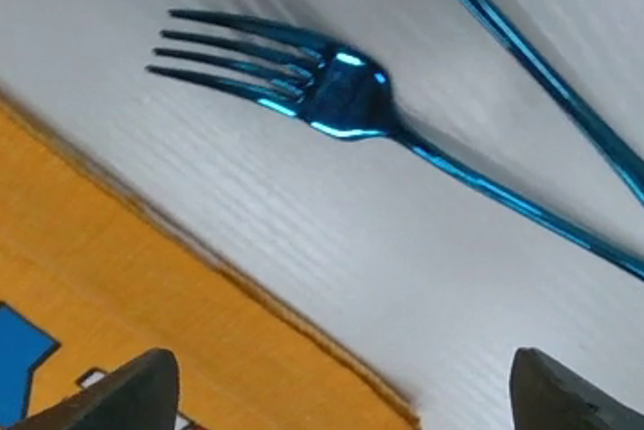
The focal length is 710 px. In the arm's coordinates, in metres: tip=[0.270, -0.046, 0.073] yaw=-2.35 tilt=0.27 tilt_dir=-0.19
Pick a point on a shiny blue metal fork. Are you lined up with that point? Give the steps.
Shiny blue metal fork: at (317, 81)
Where the gripper would land: (377, 205)
Error right in the picture: about -0.016 m
Error up in the picture: about 0.036 m
Picture right, in the arm's axes = (cos(yaw), sin(yaw)) = (cos(-2.35), sin(-2.35)) = (-0.703, -0.711)
Picture up, in the arm's axes = (-sin(yaw), cos(yaw)) = (0.711, -0.703)
Move = error right * picture right + error up * picture up = -0.016 * (-0.703, -0.711) + 0.036 * (0.711, -0.703) = (0.037, -0.014) m
Goal = tip + move = (0.270, -0.046) + (0.037, -0.014) = (0.307, -0.060) m
Distance to move = sqrt(0.037^2 + (-0.014)^2) = 0.040 m
Lined up (within 0.02 m)? 0.040 >= 0.02, so no
